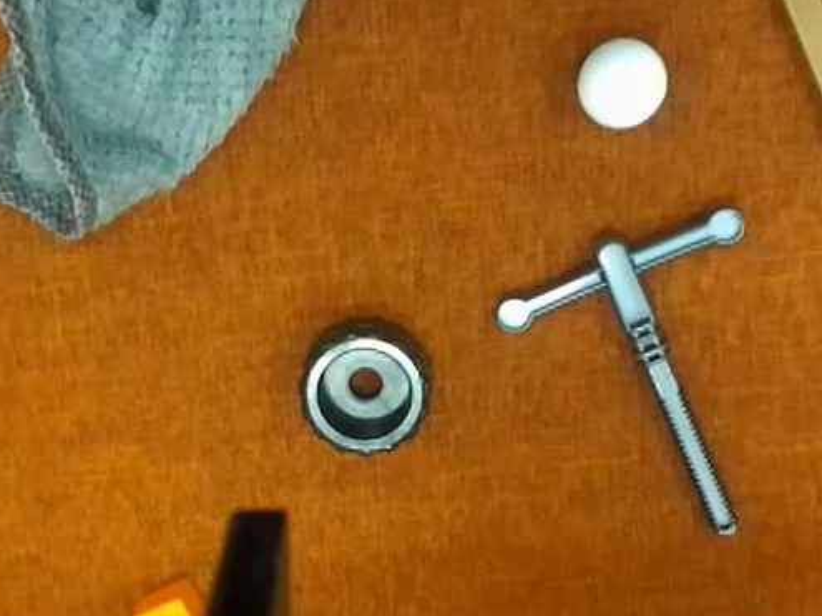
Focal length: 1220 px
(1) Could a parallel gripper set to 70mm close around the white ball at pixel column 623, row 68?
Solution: yes
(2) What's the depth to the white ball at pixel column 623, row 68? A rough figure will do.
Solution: 50cm
